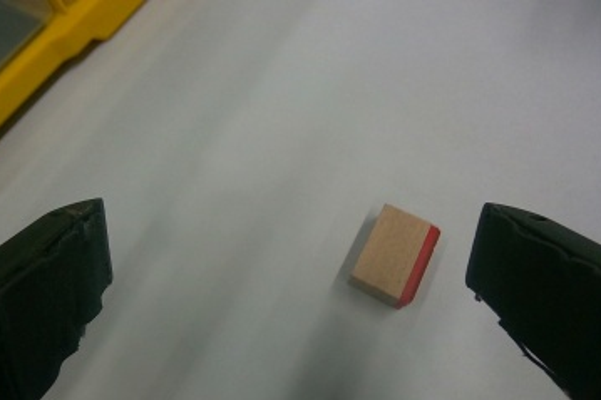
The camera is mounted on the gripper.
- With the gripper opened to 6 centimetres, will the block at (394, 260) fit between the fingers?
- yes
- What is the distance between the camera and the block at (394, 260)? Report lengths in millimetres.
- 143 millimetres from the camera.
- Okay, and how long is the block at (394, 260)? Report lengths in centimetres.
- 3.6 centimetres.
